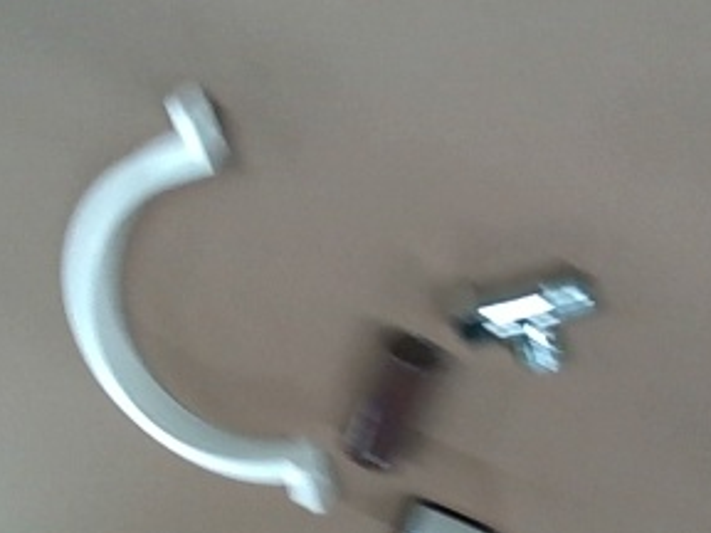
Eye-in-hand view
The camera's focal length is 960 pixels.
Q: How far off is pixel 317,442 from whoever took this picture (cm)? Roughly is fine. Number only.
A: 48
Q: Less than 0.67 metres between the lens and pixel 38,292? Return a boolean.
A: true
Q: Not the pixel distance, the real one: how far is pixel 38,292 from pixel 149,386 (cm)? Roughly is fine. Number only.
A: 7
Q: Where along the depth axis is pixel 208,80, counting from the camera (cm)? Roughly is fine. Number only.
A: 43
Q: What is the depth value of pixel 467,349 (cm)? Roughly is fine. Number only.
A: 44
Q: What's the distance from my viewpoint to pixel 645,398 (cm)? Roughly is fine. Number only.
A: 42
